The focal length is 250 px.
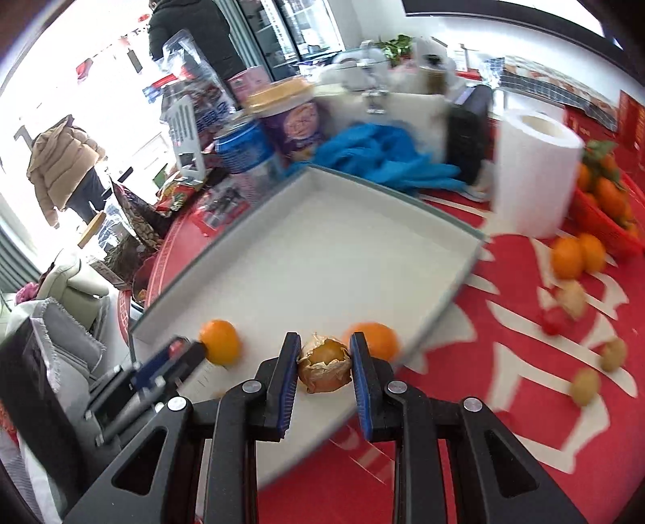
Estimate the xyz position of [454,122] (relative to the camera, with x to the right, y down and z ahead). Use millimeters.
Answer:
(124, -146, 182)

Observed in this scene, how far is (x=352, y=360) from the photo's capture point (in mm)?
104

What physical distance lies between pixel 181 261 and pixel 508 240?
0.385 metres

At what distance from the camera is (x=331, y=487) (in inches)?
4.54

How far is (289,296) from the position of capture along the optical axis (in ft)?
0.687

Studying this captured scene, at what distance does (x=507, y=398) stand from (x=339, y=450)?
11.4 centimetres

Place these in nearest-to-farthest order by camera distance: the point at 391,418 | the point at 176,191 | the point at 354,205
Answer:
the point at 391,418, the point at 354,205, the point at 176,191

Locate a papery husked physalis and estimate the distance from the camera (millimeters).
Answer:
(325, 365), 104 millimeters

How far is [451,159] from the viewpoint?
8.44 inches

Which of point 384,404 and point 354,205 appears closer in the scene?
point 384,404

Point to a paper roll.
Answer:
(532, 177)

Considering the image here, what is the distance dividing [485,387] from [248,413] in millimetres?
142

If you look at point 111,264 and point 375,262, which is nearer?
point 375,262

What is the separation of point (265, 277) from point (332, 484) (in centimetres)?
18.4

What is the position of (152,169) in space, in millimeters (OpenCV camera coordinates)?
(-2035, -1253, 2223)

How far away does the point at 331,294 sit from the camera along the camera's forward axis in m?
0.199

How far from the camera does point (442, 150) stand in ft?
0.697

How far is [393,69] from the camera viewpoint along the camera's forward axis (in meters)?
0.181

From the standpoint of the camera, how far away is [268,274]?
0.757 ft
